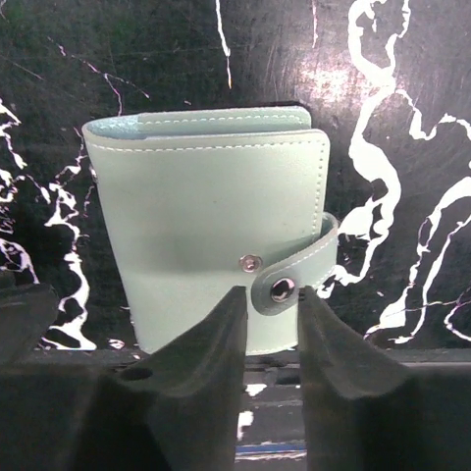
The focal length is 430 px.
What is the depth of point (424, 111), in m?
0.15
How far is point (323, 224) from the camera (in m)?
0.17
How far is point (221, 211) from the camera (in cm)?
14.8
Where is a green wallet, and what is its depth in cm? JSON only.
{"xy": [213, 176], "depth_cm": 13.9}
